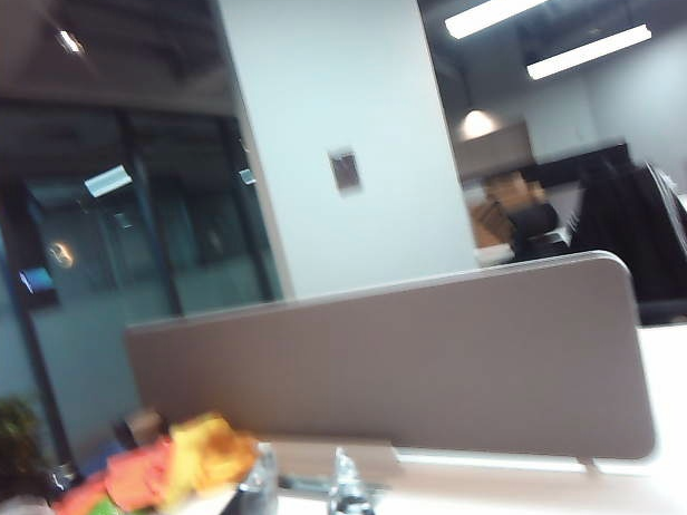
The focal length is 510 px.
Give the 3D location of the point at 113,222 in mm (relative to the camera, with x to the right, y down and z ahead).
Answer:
(-1863, -284, 4166)

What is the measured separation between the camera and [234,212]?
14.846 feet

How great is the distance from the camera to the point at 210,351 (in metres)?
1.168

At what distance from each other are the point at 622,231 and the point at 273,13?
186.6 cm

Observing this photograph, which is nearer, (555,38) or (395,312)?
(395,312)

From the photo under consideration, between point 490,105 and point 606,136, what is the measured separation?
122.4 cm

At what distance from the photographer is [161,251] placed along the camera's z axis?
14.120 ft

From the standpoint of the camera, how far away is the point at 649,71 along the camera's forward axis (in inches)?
177.67

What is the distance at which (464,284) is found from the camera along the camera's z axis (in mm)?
800

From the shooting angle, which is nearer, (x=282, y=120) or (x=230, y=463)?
(x=230, y=463)

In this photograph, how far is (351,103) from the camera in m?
2.402

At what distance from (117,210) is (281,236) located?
2458 millimetres

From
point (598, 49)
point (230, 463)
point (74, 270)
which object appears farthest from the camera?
point (598, 49)

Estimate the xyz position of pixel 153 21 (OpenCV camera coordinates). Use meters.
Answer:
(-1.275, -1.584, 3.453)

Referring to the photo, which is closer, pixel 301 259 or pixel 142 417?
pixel 142 417

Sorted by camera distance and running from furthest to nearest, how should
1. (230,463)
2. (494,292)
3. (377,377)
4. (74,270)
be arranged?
(74,270)
(230,463)
(377,377)
(494,292)

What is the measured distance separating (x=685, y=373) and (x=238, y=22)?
214.1 cm

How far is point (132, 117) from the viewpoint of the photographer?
4.290 meters

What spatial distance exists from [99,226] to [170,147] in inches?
34.61

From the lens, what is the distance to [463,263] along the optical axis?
8.326 feet

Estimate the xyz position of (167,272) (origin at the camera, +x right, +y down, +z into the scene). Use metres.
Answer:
(-1.480, 0.127, 4.320)

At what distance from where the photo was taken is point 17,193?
3811 mm

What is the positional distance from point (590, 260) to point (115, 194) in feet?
13.615
